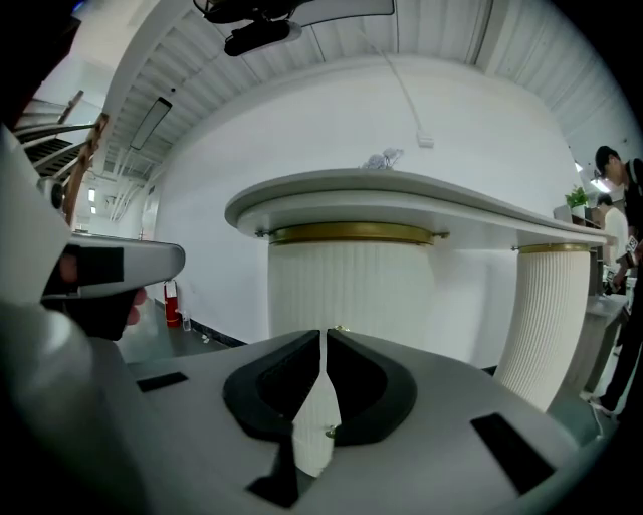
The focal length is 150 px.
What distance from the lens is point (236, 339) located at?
90.3cm

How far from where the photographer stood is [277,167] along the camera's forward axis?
0.87 metres

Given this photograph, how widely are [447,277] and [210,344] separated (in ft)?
5.27

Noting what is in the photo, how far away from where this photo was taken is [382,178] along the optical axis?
0.397 feet

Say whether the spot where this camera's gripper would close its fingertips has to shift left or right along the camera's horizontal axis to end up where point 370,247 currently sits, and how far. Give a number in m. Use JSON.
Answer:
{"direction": "right", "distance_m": 0.070}

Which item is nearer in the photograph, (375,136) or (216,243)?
(375,136)

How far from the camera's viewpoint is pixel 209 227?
1033 mm

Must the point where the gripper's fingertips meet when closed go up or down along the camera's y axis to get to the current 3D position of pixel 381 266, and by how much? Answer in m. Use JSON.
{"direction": "up", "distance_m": 0.038}

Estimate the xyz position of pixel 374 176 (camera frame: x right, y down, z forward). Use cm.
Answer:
(4.6, -6.8, 12.0)

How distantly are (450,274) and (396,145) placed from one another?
0.71 m

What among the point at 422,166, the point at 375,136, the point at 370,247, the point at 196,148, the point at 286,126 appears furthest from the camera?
the point at 196,148

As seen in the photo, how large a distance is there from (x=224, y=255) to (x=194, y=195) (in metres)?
0.81

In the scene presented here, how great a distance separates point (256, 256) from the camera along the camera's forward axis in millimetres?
869

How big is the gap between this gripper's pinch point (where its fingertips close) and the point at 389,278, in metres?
0.13

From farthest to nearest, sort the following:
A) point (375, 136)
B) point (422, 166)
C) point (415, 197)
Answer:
point (375, 136) > point (422, 166) > point (415, 197)

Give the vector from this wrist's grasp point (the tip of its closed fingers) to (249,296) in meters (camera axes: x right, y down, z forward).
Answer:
(-0.439, 0.206, 0.768)

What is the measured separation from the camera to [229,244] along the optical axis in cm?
94.9

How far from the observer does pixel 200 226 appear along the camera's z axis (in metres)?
1.08

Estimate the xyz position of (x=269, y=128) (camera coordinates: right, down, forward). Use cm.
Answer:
(-39.4, -96.6, 92.8)

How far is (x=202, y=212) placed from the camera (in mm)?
1081

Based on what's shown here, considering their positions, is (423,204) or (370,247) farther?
(370,247)

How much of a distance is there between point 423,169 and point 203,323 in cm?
186.4

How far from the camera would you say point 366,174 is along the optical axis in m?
0.12

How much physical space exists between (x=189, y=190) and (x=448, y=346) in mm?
2347

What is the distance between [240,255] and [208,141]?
1.47 metres

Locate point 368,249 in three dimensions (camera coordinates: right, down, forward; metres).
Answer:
(0.060, -0.006, 0.190)
